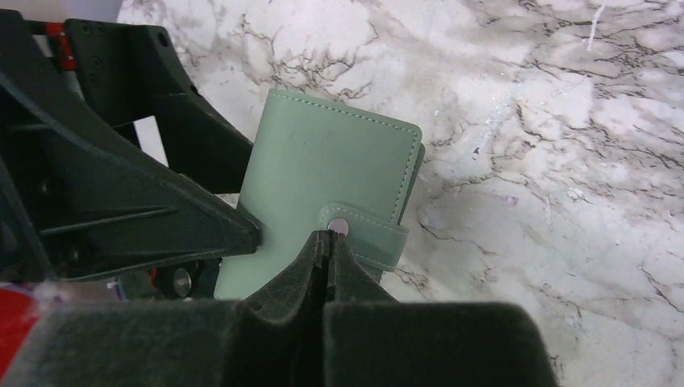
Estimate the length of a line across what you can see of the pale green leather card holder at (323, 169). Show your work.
Real span ≈ 7.7 cm
Edge pixels: (241, 190), (407, 234)
Span in the image = sqrt((407 - 241)^2 + (234 - 190)^2) = 172 px
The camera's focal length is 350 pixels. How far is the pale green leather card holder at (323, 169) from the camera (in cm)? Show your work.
Distance from the camera = focal length * real span / span in the image = 350 * 7.7 / 172 = 15.7 cm
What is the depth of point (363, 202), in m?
0.153
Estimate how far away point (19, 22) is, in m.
0.120
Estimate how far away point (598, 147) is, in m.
0.195
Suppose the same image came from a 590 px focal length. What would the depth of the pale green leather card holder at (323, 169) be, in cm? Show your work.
Distance from the camera = focal length * real span / span in the image = 590 * 7.7 / 172 = 26.4 cm
